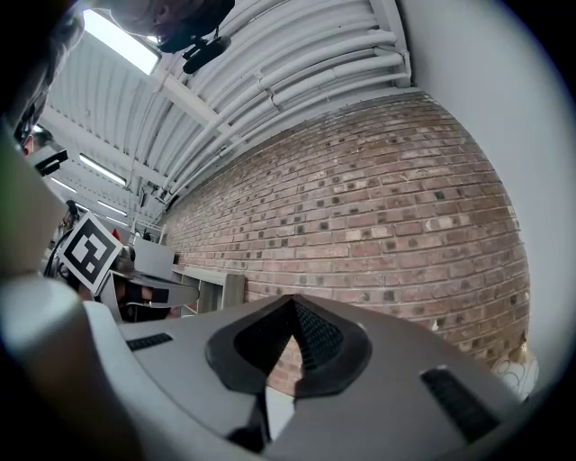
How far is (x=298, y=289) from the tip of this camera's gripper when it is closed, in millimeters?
492

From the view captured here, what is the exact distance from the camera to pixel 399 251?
1.350ft

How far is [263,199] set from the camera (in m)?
0.857

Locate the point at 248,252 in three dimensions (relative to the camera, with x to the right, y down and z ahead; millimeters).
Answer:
(-253, 141, 765)

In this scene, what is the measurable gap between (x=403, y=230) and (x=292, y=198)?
540 millimetres

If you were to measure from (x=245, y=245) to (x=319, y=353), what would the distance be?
79.5 cm

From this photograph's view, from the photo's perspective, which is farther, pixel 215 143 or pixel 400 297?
pixel 215 143

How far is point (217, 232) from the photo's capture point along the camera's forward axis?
1.014 m

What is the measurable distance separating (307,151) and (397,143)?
0.527m

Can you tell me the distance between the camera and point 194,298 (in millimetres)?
165

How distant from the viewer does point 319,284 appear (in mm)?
517

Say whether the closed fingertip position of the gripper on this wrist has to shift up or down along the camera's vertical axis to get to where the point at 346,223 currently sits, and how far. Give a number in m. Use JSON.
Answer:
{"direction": "up", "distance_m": 0.072}

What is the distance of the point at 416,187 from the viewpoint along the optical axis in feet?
1.427

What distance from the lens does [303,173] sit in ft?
2.492

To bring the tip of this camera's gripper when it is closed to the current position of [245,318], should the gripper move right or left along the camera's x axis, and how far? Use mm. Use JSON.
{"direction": "left", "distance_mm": 20}

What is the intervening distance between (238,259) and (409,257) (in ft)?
2.775

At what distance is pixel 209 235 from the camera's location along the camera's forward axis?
3.522 ft

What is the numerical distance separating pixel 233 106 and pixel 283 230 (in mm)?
1054

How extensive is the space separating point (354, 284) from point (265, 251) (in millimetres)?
458

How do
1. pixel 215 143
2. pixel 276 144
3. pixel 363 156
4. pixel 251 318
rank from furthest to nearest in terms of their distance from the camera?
pixel 215 143 > pixel 276 144 > pixel 363 156 > pixel 251 318

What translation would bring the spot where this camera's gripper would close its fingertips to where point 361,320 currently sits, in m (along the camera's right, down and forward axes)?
(0.046, -0.001, -0.043)

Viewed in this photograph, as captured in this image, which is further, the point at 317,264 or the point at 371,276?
the point at 317,264

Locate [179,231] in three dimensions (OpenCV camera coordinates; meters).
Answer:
(-1.569, 0.049, 1.581)

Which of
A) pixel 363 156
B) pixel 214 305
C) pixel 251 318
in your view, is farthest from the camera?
pixel 214 305

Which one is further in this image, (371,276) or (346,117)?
(346,117)

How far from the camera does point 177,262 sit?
52.00 inches

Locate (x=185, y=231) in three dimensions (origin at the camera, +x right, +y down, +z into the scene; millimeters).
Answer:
(-1310, 43, 1429)
